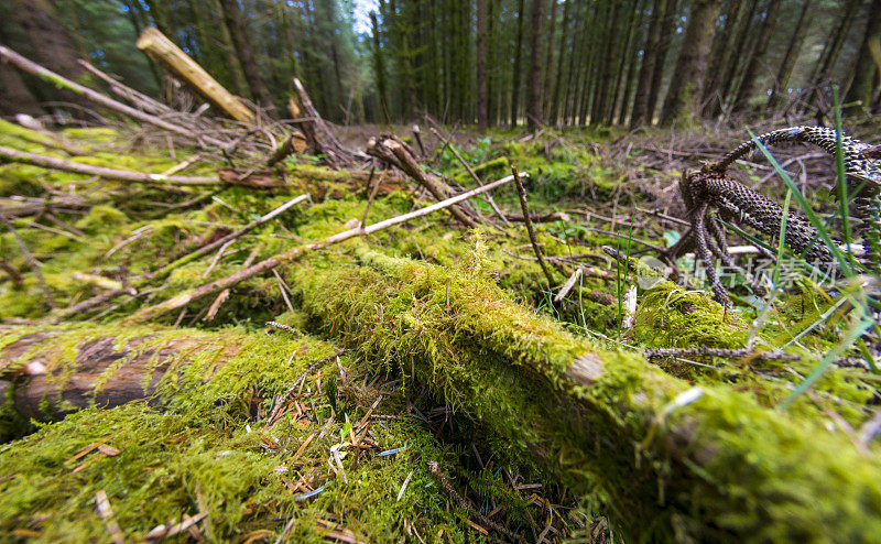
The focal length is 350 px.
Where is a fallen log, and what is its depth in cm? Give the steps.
Position in the image: (192, 73)
Opposite edges: (141, 33), (252, 122)
Apparent span = √((252 − 141)² + (122 − 33)²) = 142 px
Real span ≈ 80.0 cm
Depth = focal length × real span ÷ apparent span = 350 × 80.0 ÷ 142 = 197.2 cm
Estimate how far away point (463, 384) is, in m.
0.76
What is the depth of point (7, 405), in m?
0.82
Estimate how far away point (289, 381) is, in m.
0.83
